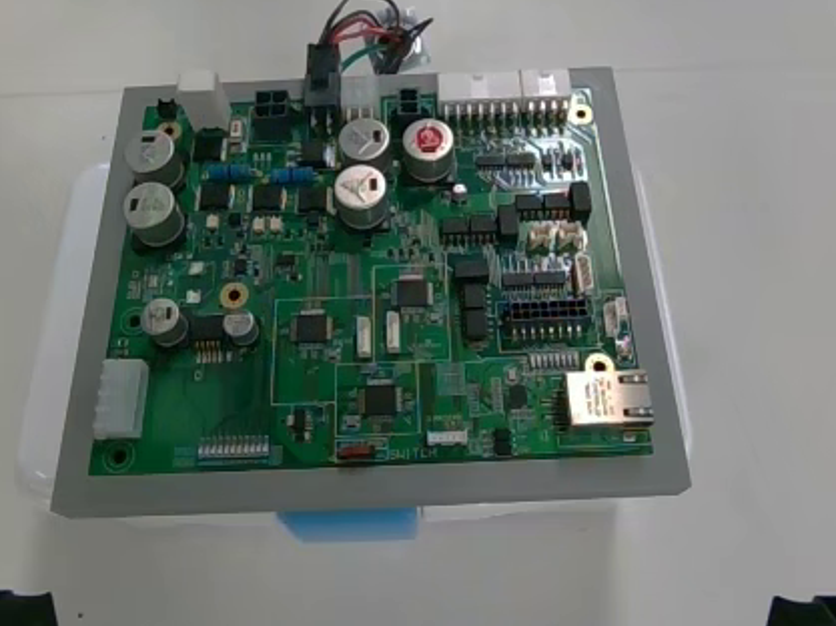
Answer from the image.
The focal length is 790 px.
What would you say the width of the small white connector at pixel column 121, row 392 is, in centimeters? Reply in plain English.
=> The width across the small white connector at pixel column 121, row 392 works out to 1.4 cm.
